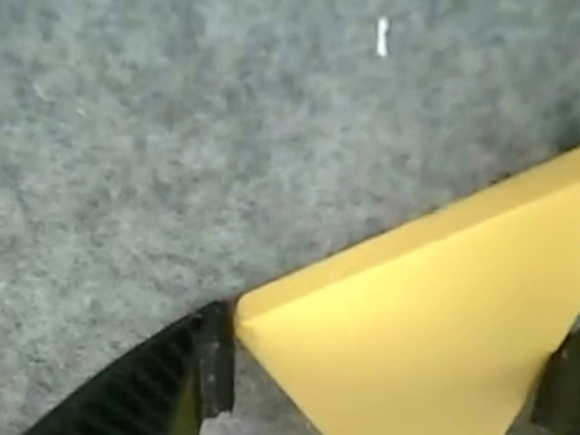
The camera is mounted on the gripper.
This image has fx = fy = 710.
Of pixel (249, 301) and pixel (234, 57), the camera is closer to pixel (234, 57).
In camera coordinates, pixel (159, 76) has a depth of 108 mm.
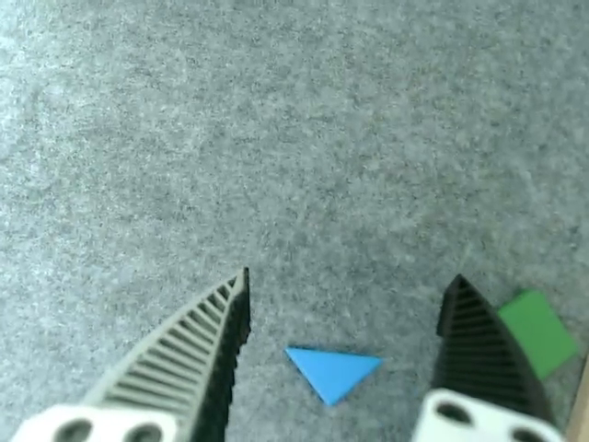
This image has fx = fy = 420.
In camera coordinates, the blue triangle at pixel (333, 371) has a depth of 177 mm.
